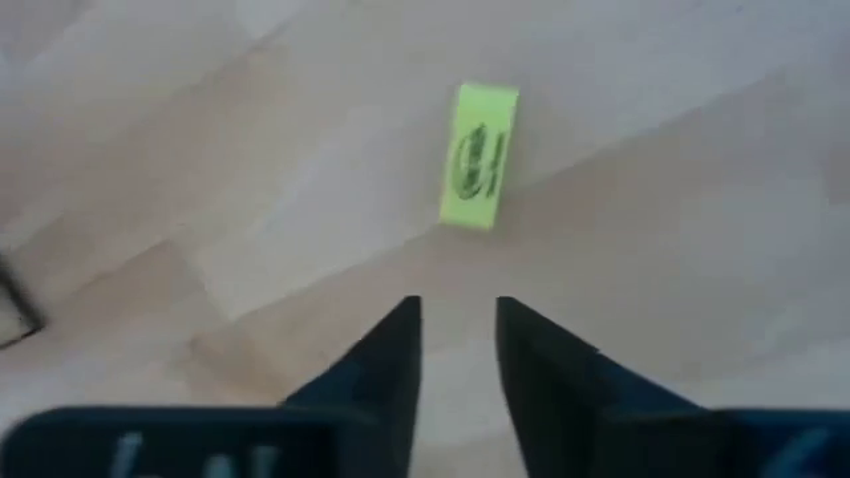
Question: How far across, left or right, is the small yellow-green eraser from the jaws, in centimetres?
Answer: right: 1.1cm

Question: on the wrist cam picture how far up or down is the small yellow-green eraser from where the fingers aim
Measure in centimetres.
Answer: up: 2.9cm

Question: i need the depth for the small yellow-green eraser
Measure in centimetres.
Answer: 16.3cm

